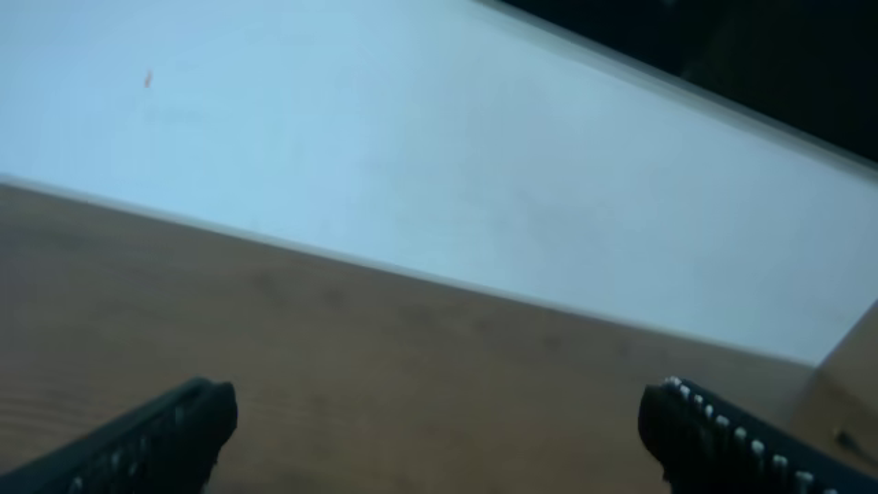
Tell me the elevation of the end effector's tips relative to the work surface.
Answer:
The drop is 24.5 cm.
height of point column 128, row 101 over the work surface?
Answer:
It's 13.4 cm up.
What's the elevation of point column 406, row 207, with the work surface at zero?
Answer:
It's 9.9 cm up.
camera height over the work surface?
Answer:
It's 31.1 cm up.
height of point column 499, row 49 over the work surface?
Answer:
It's 32.9 cm up.
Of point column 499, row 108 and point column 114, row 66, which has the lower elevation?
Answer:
Point column 114, row 66 is lower.
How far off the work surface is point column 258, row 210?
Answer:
It's 4.0 cm up.
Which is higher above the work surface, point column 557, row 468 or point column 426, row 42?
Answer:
It's point column 426, row 42.
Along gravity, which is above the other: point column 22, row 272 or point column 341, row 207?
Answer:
Point column 341, row 207 is higher.
